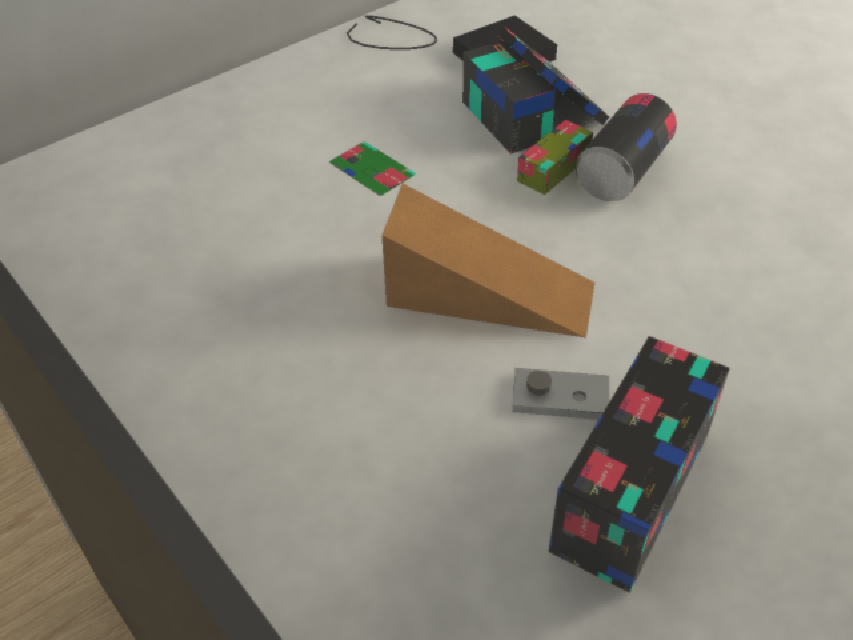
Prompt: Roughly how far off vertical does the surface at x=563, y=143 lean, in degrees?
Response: 90 deg

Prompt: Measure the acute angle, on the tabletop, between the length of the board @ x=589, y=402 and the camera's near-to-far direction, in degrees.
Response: 82 deg

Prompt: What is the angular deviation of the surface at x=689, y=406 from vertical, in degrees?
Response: 90 deg

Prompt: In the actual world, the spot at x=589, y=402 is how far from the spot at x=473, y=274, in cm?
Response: 15.6cm

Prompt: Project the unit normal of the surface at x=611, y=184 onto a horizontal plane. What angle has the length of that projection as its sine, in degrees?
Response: 90 deg

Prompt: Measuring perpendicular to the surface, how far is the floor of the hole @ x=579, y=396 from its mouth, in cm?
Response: 0.4cm

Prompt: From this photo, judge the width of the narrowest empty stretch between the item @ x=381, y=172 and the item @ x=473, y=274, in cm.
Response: 9.7cm

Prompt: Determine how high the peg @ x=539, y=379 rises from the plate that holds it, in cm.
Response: 0.8cm

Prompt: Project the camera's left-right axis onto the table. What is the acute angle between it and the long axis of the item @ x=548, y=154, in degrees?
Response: 50 deg

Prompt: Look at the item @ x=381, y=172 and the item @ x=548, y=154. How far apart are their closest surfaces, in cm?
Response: 11.2cm

